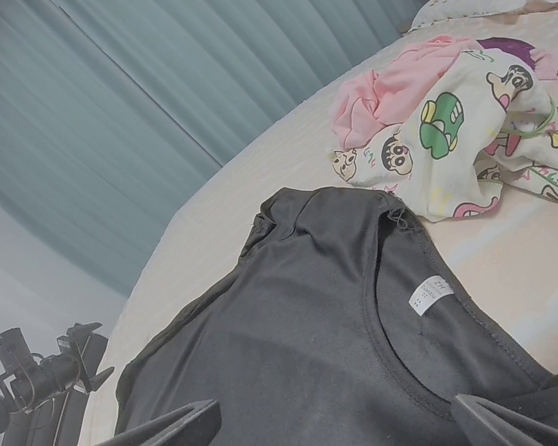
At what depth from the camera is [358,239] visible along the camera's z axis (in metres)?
0.233

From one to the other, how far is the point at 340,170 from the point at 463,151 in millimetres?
166

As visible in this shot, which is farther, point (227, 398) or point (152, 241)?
point (152, 241)

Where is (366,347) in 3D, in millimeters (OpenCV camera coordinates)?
(61, 88, 159)

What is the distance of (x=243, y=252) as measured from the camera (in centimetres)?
38.5

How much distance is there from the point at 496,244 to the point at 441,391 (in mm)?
114

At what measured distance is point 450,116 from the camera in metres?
0.157

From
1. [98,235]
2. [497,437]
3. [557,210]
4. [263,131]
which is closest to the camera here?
[497,437]

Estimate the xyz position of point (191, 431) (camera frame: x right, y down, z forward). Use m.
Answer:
(-0.033, 0.067, 0.067)

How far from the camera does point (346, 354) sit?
0.165 meters

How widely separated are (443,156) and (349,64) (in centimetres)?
150.9

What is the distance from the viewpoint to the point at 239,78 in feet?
4.643

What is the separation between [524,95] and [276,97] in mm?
1513

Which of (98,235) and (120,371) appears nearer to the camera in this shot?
(120,371)

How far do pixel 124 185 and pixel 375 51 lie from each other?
181.1 centimetres

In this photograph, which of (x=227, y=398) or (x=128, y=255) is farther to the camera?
(x=128, y=255)

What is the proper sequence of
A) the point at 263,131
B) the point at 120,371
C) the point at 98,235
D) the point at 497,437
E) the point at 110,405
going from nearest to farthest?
the point at 497,437 < the point at 110,405 < the point at 120,371 < the point at 263,131 < the point at 98,235

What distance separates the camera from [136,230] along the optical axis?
1934 millimetres

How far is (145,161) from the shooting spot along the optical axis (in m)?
1.656

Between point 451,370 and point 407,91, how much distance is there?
0.232 meters

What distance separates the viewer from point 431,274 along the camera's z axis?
0.531ft

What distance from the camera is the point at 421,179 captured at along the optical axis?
18.5cm

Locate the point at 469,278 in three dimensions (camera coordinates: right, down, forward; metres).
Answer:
(0.131, 0.034, 0.142)
